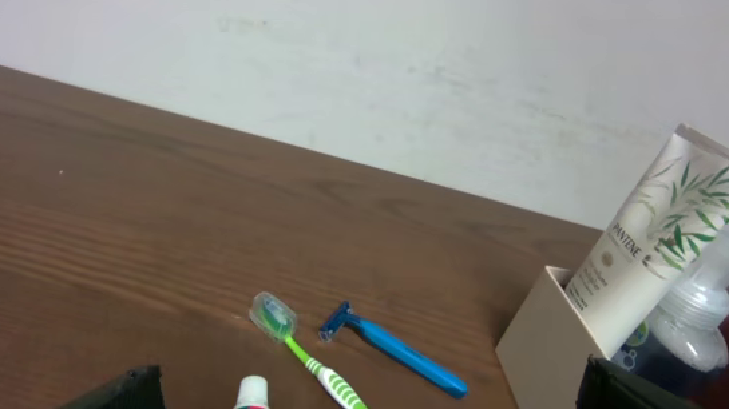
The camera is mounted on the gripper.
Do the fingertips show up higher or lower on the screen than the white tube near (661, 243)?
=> Lower
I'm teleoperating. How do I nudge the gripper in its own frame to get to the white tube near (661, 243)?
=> Right: 0.170 m, then down: 0.042 m, then forward: 0.148 m
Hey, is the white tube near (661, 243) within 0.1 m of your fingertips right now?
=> No
